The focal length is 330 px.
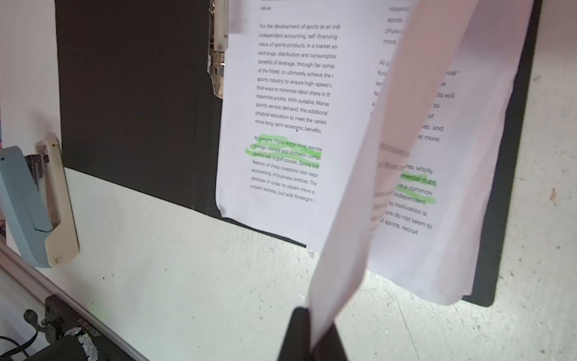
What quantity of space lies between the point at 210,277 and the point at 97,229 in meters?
0.186

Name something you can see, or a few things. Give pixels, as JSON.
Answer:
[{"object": "top sheet", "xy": [438, 74]}]

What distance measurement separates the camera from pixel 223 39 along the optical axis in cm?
24.2

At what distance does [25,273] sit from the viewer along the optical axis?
1.828ft

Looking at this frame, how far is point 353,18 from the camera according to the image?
208 mm

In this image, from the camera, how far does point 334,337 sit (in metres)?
0.082

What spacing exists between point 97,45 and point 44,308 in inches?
15.77

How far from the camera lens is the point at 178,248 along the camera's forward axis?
352 millimetres

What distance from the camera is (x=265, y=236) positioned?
0.289 meters

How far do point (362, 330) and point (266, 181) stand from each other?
13.0cm

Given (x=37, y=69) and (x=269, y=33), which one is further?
(x=37, y=69)

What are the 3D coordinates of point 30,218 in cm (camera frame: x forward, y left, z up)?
(41.7, 30.7, -3.9)

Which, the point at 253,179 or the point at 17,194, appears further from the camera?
the point at 17,194

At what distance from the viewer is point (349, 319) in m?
0.262

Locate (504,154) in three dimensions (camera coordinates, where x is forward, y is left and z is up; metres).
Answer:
(0.182, -0.127, 0.014)

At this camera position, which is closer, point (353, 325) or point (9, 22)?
point (353, 325)

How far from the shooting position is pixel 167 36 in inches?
11.84

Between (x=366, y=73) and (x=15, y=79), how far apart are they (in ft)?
1.682
